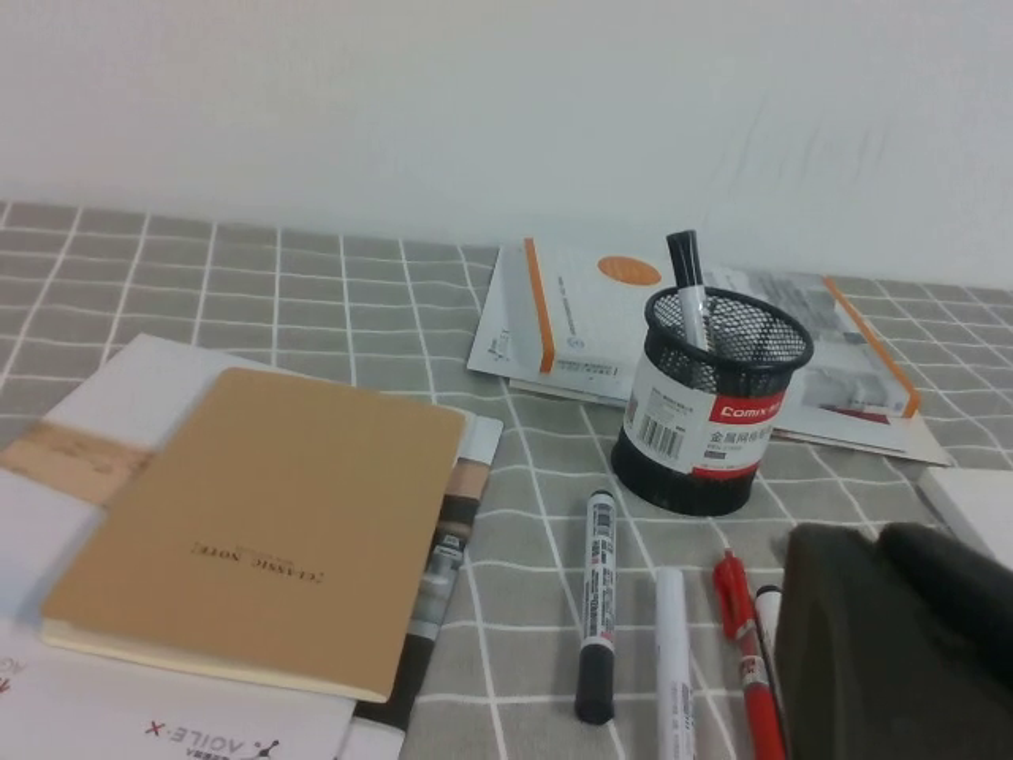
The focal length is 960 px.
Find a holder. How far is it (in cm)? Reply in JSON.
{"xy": [708, 412], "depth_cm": 50.6}
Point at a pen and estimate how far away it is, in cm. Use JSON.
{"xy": [689, 284], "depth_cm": 52.2}
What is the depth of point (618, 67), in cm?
75.7
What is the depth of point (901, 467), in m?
0.610
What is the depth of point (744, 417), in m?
0.507
